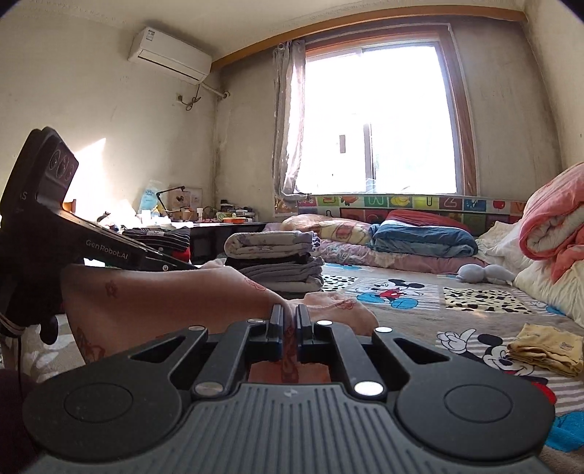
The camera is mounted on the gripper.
Depth reading at the cluttered bench? Tell me briefly.

1.74 m, roughly.

Range to pixel <409, 53>? Tell me briefly.

Estimated at 1.58 m.

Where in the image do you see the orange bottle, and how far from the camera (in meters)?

I can't find the orange bottle in this picture.

In this image, which is closer: pixel <157, 232> or the air conditioner? Tell me briefly.

Going with pixel <157, 232>.

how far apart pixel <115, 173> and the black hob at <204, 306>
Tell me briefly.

I don't see a black hob.

